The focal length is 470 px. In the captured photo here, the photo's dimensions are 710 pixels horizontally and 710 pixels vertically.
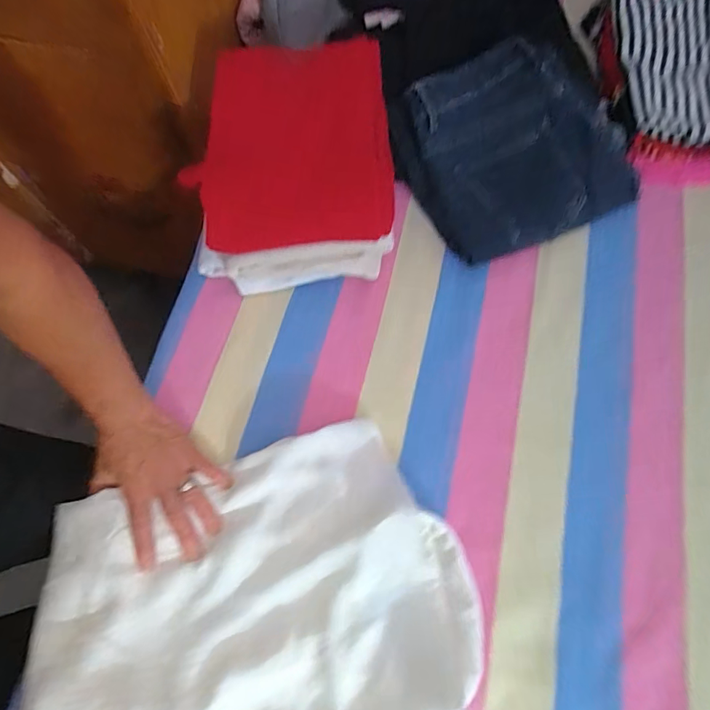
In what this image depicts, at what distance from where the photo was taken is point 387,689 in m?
0.384

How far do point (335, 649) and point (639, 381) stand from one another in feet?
1.338

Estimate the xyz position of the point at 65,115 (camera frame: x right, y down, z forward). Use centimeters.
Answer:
(-40.6, -33.6, 65.7)

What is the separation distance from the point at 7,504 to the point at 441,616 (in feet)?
1.363

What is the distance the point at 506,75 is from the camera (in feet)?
1.839

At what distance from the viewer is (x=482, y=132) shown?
0.551m

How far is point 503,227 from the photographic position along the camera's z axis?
534 millimetres

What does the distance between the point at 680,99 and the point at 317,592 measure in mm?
679

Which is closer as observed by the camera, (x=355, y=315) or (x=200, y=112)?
(x=355, y=315)

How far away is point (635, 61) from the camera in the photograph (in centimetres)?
58.0

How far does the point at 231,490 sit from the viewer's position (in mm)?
465

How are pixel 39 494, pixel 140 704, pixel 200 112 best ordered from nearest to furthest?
1. pixel 140 704
2. pixel 39 494
3. pixel 200 112

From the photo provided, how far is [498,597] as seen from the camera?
435mm

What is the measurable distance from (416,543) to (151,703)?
25.4 centimetres

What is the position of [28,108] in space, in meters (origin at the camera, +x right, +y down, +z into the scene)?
(-0.463, -0.349, 0.663)

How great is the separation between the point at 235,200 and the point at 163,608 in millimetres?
414

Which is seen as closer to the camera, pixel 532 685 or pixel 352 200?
pixel 532 685

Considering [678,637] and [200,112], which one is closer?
[678,637]

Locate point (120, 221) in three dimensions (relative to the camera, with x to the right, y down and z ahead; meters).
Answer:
(-0.459, -0.261, 0.917)

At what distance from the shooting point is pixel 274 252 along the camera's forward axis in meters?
0.498

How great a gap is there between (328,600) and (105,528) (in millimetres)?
224

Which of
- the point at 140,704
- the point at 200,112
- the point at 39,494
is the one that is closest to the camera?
the point at 140,704

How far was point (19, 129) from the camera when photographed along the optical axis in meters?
0.712
